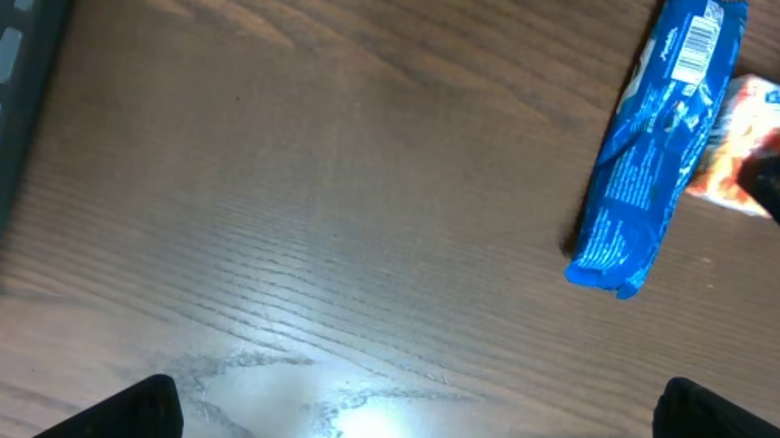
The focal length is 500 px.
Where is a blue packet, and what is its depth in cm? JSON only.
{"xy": [677, 87], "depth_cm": 29.0}
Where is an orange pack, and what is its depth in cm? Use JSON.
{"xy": [769, 121], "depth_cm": 29.2}
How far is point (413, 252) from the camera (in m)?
0.31
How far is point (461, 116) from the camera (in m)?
0.31
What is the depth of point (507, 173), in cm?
31.2
